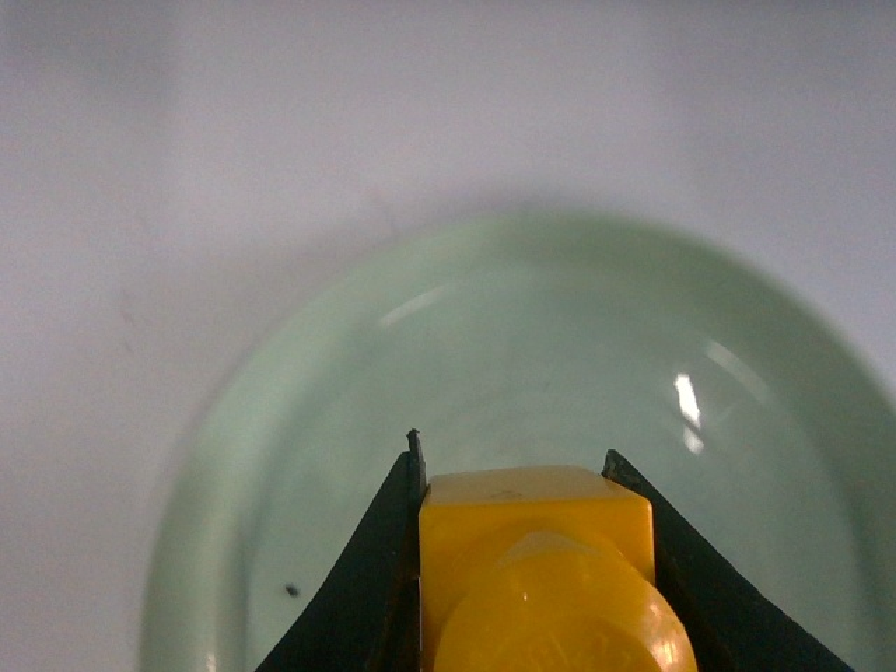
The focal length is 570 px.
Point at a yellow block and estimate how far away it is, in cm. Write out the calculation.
Location: (536, 553)
Endpoints: (422, 569), (653, 569)
Span in pixels = 653 - 422 = 231 px
Physical span ≈ 2.9 cm
Distance = focal length × physical span / span in pixels = 570 × 2.9 / 231 = 7.2 cm
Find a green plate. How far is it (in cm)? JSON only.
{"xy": [529, 339], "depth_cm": 15.1}
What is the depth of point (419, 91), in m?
0.17
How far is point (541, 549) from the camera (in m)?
0.07
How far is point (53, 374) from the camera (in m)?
0.14
